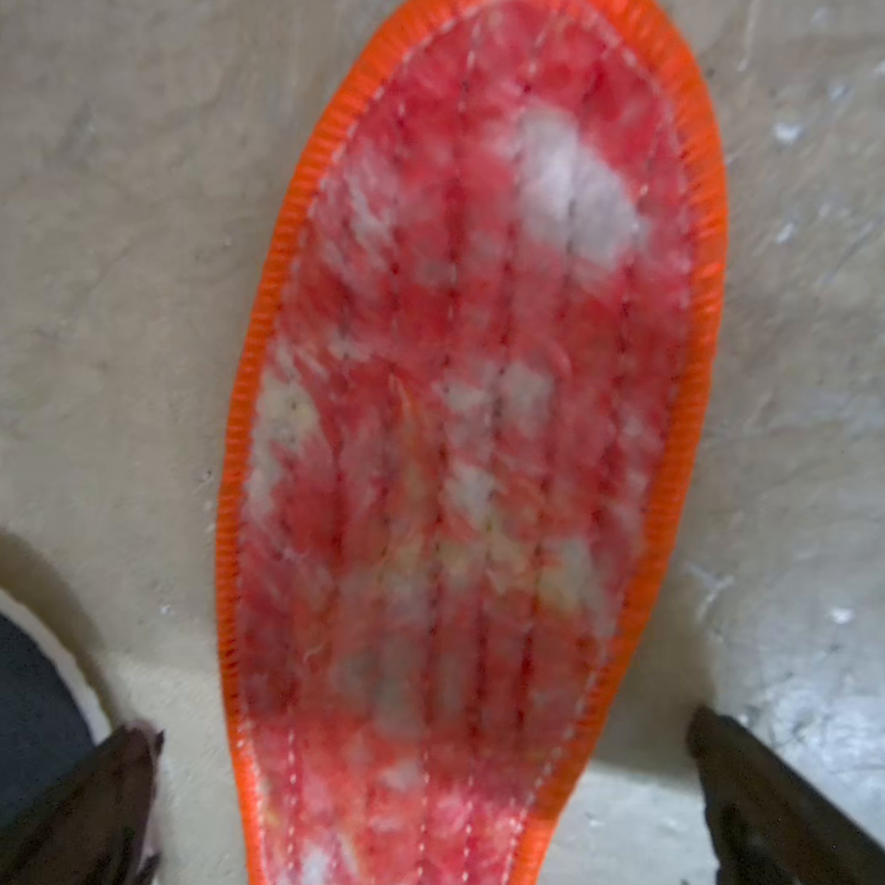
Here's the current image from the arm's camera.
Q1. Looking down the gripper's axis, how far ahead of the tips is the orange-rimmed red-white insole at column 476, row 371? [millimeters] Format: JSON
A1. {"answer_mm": 18}

